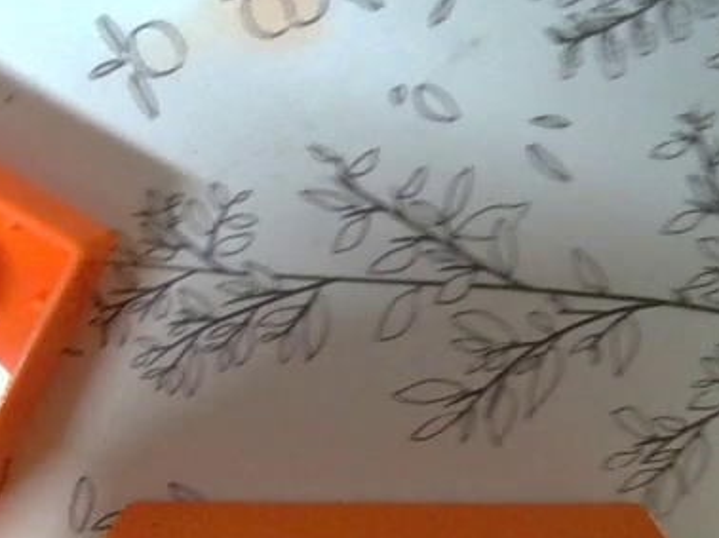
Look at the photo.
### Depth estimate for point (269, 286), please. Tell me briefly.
Approximately 8.6 cm.

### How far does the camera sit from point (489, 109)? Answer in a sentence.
I'd say 8.2 cm.

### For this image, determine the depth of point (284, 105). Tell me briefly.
Roughly 8.3 cm.

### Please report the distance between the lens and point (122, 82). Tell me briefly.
Approximately 8.3 cm.

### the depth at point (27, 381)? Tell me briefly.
Roughly 7.9 cm from the viewpoint.

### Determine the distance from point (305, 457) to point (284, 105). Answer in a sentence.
My estimate is 4.1 cm.

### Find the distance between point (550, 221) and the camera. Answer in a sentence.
The camera is 8.4 cm from point (550, 221).

